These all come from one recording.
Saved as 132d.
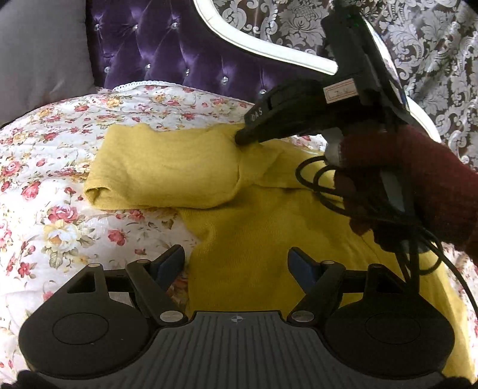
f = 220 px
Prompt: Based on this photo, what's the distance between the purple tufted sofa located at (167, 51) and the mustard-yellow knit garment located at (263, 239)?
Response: Approximately 454 millimeters

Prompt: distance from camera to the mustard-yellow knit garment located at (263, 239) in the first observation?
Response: Approximately 162 millimeters

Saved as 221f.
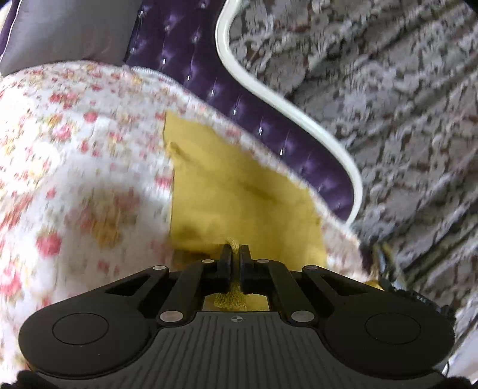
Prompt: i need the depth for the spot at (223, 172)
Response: Approximately 390 millimeters

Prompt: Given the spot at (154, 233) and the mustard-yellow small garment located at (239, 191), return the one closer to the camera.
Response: The spot at (154, 233)

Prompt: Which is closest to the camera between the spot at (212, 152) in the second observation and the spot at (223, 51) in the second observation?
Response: The spot at (212, 152) in the second observation

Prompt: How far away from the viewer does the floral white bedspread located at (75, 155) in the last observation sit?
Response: Approximately 198 millimeters

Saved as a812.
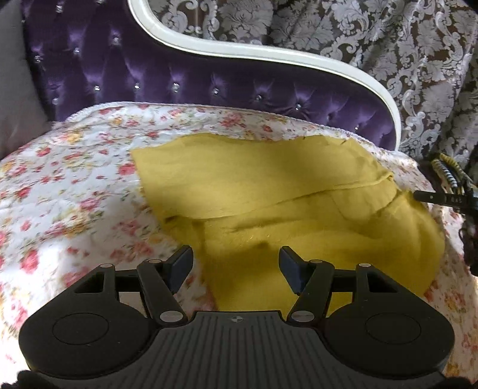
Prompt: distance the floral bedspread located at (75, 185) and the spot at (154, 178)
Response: Approximately 97 millimeters

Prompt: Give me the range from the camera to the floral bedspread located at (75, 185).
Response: Approximately 201 millimeters

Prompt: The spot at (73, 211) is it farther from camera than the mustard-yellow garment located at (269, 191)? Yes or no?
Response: No

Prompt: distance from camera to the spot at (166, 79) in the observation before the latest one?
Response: Approximately 530 millimeters

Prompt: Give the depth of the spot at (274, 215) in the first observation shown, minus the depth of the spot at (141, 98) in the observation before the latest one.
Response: -209 millimeters

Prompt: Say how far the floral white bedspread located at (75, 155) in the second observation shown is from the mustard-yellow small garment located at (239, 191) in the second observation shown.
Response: Approximately 267 millimeters

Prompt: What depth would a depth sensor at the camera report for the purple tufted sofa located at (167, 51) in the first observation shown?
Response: Approximately 389 millimeters

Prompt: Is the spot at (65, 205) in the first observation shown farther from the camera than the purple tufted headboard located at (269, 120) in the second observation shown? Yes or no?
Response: No

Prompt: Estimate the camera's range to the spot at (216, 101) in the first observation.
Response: Approximately 376 millimeters

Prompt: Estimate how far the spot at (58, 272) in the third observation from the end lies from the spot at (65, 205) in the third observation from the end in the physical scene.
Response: Approximately 60 millimeters

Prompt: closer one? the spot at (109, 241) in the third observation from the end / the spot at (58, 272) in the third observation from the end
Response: The spot at (58, 272) in the third observation from the end

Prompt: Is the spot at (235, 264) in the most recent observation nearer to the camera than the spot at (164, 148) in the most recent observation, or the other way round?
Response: The spot at (235, 264) in the most recent observation

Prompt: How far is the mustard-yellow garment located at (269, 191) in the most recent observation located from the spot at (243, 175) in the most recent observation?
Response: Approximately 36 millimeters

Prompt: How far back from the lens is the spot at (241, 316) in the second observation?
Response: Approximately 61 millimeters

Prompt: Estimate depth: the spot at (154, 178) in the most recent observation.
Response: Approximately 222 millimeters

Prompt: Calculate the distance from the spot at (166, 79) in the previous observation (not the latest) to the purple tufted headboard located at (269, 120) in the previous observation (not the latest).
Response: Approximately 319 millimeters

